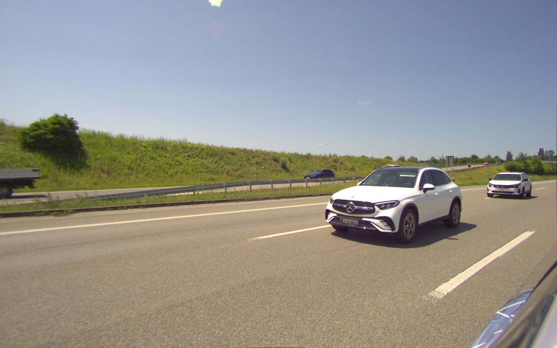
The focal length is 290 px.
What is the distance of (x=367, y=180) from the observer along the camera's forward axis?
8.24 meters

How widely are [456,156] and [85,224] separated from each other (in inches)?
2240

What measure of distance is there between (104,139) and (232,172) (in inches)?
507

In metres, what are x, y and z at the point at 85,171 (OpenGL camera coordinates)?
(-15.11, -0.09, -23.01)

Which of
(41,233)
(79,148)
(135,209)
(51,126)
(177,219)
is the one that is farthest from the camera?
(79,148)

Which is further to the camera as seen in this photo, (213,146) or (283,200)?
(213,146)

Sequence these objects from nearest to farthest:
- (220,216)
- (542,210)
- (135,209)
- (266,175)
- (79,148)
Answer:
(220,216) < (135,209) < (542,210) < (79,148) < (266,175)

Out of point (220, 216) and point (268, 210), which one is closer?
point (220, 216)

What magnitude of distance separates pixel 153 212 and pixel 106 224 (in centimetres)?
235

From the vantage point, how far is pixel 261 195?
51.3ft

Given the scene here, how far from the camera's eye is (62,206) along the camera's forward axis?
33.1 ft

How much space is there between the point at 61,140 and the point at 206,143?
618 inches

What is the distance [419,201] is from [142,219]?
7.47 m

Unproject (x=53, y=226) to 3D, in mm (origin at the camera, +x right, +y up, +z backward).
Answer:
(-5710, -1392, -7445)

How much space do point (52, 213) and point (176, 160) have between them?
815 inches

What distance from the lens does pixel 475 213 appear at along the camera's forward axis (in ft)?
35.1

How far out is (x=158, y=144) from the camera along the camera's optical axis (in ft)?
100

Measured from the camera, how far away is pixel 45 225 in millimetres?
7615

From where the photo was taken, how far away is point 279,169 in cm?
3907

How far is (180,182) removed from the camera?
2535 cm

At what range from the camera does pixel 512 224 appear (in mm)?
8611

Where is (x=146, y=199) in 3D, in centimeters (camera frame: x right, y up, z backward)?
(-550, -118, -1237)

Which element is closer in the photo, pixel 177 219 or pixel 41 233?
pixel 41 233
